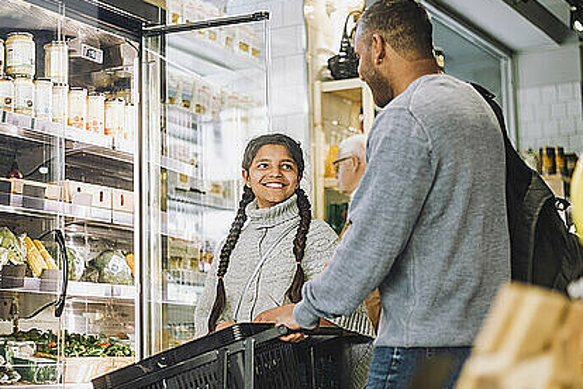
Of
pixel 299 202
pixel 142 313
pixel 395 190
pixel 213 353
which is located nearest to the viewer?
pixel 395 190

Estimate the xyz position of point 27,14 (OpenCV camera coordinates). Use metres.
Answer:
(-0.99, -0.67, 3.97)

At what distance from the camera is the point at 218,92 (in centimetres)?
469

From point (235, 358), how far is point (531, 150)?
305 inches

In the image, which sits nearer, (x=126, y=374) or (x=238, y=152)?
(x=126, y=374)

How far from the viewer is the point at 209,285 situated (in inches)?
142

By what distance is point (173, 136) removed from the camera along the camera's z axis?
4.56 m

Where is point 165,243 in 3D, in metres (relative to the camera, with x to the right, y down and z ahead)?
(-0.54, 0.21, 4.50)

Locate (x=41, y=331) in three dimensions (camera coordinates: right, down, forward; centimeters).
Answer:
(-95, 52, 400)

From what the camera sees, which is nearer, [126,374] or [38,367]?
[126,374]

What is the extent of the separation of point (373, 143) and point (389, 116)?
6cm

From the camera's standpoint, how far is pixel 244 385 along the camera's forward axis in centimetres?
251

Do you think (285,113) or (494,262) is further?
(285,113)

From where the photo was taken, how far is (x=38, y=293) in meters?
3.97

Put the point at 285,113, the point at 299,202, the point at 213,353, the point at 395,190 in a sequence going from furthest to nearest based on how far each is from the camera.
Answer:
the point at 285,113 → the point at 299,202 → the point at 213,353 → the point at 395,190

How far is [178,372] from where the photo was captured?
2563 millimetres

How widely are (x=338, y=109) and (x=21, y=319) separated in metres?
2.48

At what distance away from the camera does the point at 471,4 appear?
8690 mm

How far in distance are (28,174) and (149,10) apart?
99 centimetres

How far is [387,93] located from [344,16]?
3858mm

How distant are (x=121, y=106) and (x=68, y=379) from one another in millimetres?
1159

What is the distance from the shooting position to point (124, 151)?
14.5 feet

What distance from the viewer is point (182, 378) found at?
256 cm
